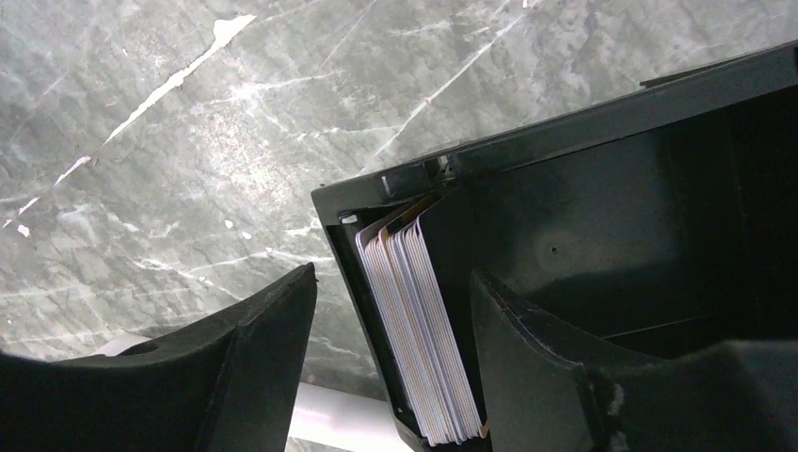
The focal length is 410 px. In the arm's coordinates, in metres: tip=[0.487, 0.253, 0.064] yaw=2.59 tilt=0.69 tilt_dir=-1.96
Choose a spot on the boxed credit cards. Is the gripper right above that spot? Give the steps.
Boxed credit cards: at (414, 330)
Going straight down, the gripper lands at: (390, 275)
Offset right in the picture ~ 0.009 m
Offset up in the picture ~ -0.018 m
Picture right, in the arm's axes = (cos(yaw), sin(yaw)) = (cos(2.59), sin(2.59)) = (-0.852, 0.524)
Picture up, in the arm's axes = (-sin(yaw), cos(yaw)) = (-0.524, -0.852)
Move = offset right * picture right + offset up * picture up = 0.009 * (-0.852, 0.524) + (-0.018) * (-0.524, -0.852) = (0.002, 0.020) m
New position = tip + move = (0.487, 0.253) + (0.002, 0.020) = (0.489, 0.273) m
Length of the move = sqrt(0.002**2 + 0.020**2) = 0.02010 m
Lined up (within 0.02 m)? 0.02010 >= 0.02, so no
